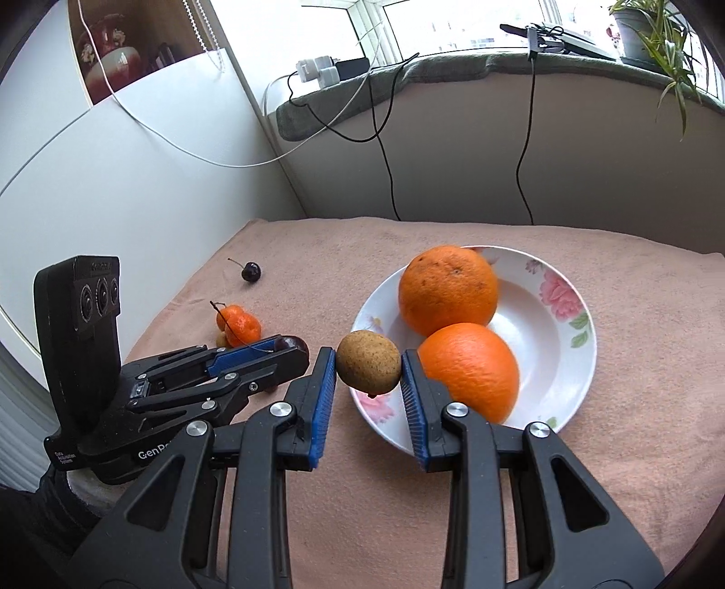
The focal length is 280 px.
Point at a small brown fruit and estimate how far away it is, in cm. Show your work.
Position in the image: (368, 360)
Endpoints: (356, 389), (381, 335)
Size in the image = sqrt((381 - 356)^2 + (389 - 335)^2) = 60 px
True size: about 2.5 cm
Distance = focal length * true size / size in the image = 280 * 2.5 / 60 = 11.7 cm
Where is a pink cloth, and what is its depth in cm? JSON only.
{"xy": [368, 520], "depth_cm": 12.9}
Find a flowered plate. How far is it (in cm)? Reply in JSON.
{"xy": [542, 317], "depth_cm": 17.9}
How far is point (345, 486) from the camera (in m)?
0.151
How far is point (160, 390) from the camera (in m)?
0.138
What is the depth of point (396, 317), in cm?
22.7
